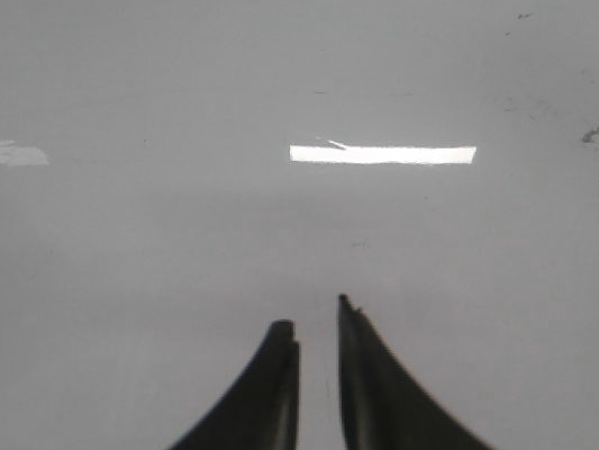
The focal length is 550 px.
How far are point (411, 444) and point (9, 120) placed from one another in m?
0.38

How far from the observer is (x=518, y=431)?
35.5 cm

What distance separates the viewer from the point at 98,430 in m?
0.38

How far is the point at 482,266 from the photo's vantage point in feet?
1.17

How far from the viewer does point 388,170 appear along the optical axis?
36.0 centimetres

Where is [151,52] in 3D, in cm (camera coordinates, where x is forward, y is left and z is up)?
(36.4, 9.7, 11.3)

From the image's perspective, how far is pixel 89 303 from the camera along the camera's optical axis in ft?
1.24

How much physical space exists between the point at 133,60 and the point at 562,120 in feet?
0.92

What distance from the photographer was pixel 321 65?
1.175ft

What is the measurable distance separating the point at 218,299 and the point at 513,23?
261 mm

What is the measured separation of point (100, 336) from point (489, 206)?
0.887 ft

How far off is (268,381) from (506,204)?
304 millimetres

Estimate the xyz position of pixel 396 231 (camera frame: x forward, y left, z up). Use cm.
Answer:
(36.1, -6.3, -0.4)

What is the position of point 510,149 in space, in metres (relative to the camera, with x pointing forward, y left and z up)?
(0.354, -0.136, 0.049)

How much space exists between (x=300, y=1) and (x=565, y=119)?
186mm

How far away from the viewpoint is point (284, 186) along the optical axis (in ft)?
1.20

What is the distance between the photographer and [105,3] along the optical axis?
364 millimetres

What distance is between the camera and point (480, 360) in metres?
0.36

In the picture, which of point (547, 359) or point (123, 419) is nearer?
point (547, 359)
